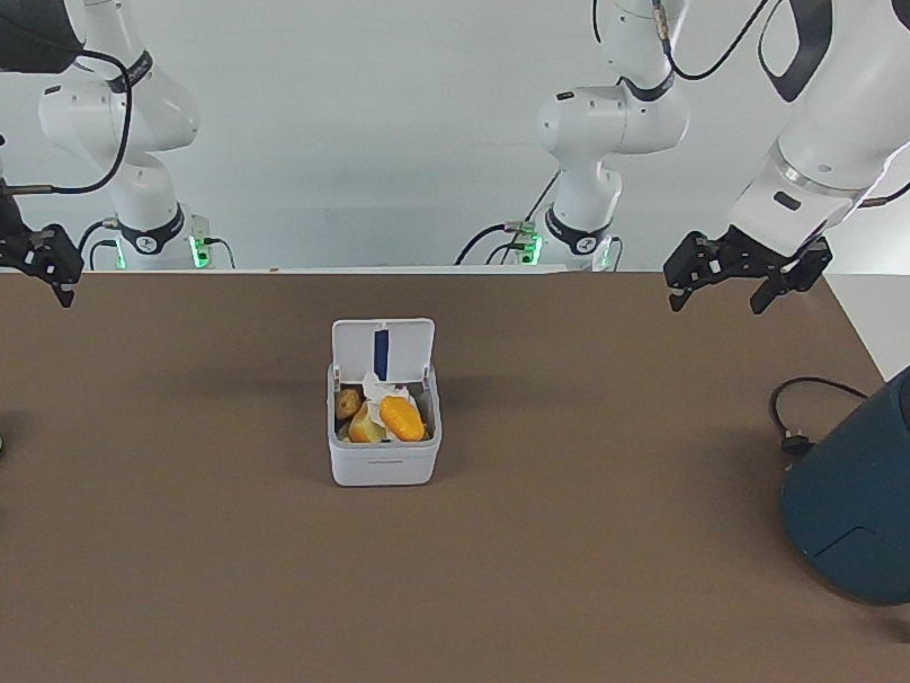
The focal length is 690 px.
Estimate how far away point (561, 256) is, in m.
1.344
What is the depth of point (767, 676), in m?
0.851
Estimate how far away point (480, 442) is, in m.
1.044
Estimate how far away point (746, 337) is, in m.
1.180
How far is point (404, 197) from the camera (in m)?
1.887
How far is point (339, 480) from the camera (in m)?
0.977
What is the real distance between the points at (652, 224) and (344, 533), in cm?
152.0
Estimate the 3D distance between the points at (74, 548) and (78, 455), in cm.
14.8
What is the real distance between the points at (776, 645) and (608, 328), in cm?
54.1
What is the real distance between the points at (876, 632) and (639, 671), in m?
0.321
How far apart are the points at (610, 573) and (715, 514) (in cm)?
18.8
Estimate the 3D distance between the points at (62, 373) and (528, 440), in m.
0.740
